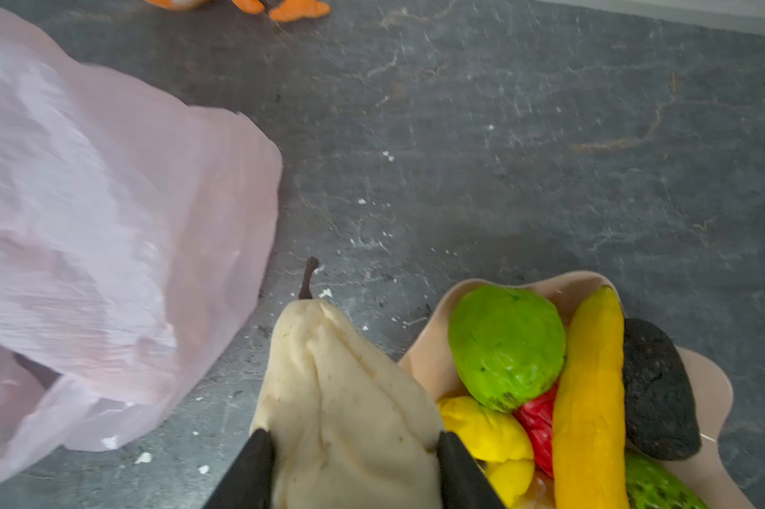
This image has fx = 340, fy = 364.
The beige pear seen at column 346, row 395 is the goal; which way does the plastic bag seen at column 51, row 210 move relative to the camera: farther or closer?
A: farther B: closer
B
For grasp planning: is the width of the green ball seen at column 504, row 348 less than 52 mm?
A: Yes B: No
B
To put the yellow banana seen at column 588, row 421 where the plastic bag seen at column 51, row 210 is, should it go right or left in the photo?
A: right B: left
B
Move the peach plate seen at column 711, row 386, not the camera: which way, horizontally, gets it centred in the image?
A: left B: right
A
The peach plate seen at column 711, row 386 is the target. Which way does the beige pear seen at column 346, row 395 have to move in the image to reach it, right or left?
A: left B: right
B
Is the peach plate seen at column 711, row 386 closer to the camera or farther from it than the beige pear seen at column 346, row 395?
A: closer B: farther
B
Moving the dark avocado seen at column 657, row 395 toward the beige pear seen at column 346, row 395: is that a move to the left or to the right in this view?
A: left B: right
A
To get the beige pear seen at column 346, row 395 onto the plastic bag seen at column 51, row 210, is the required image direction down or up?
A: down B: up
B
